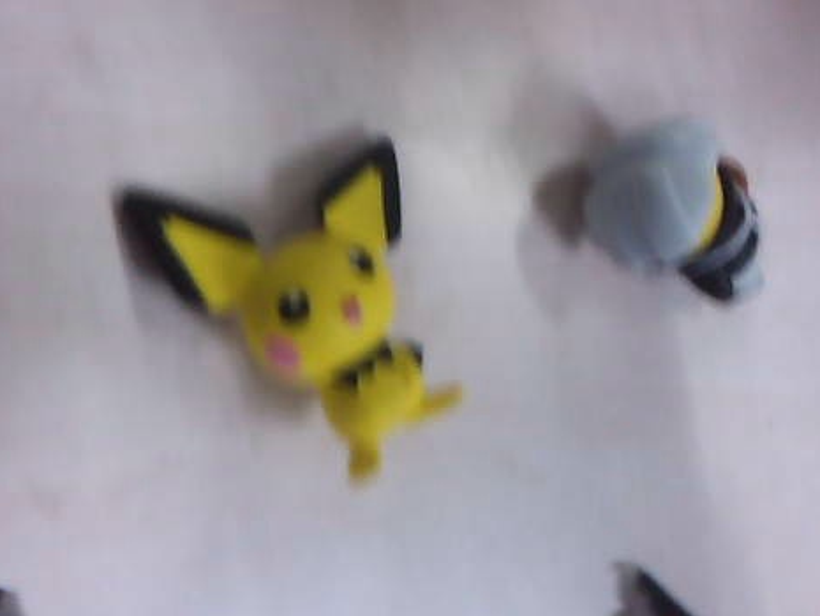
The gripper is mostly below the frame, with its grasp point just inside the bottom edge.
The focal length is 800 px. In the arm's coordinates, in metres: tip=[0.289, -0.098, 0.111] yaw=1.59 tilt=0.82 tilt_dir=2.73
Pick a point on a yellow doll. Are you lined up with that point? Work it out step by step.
Yellow doll: pixel (314, 299)
Going straight down, the gripper lands at: (178, 537)
Gap right in the image ~ 0.017 m
Gap up in the image ~ 0.048 m
Image right, in the arm's axes = (cos(yaw), sin(yaw)) = (cos(1.59), sin(1.59)) = (-0.019, 1.000)
Image up, in the arm's axes = (-sin(yaw), cos(yaw)) = (-1.000, -0.019)
Move = gap right * image right + gap up * image up = 0.017 * (-0.019, 1.000) + 0.048 * (-1.000, -0.019) = (-0.048, 0.016) m
New position = tip + move = (0.289, -0.098) + (-0.048, 0.016) = (0.241, -0.082) m
Distance to move = sqrt((-0.048)**2 + 0.016**2) = 0.051 m
Lined up (within 0.02 m)? 0.051 >= 0.02, so no
